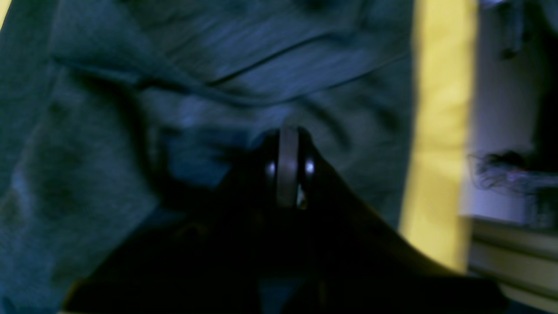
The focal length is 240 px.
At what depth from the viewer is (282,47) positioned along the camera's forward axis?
0.135m

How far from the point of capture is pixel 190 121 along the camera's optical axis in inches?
4.81

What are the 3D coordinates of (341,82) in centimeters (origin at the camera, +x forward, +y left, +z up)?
(15.1, -3.7, 4.9)

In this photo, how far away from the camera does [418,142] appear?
0.606 feet

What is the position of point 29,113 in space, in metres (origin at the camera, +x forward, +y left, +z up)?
(0.096, 0.105, 0.019)

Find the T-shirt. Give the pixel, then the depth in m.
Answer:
[109, 152], 0.096 m

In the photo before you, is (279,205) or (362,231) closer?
(362,231)

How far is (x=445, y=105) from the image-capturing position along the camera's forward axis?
7.85 inches

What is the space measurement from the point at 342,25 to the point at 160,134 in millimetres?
126

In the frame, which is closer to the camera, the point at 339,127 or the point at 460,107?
the point at 339,127

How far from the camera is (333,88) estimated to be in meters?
0.151

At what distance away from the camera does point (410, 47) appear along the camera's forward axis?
17.5 cm

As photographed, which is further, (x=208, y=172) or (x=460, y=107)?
(x=460, y=107)

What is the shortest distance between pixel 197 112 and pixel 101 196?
0.056 m

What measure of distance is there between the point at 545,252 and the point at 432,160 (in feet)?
0.362

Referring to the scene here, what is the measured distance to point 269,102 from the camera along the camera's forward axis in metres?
0.136

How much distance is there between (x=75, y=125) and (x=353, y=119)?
0.142m

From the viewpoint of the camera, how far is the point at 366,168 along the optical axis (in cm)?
15.6
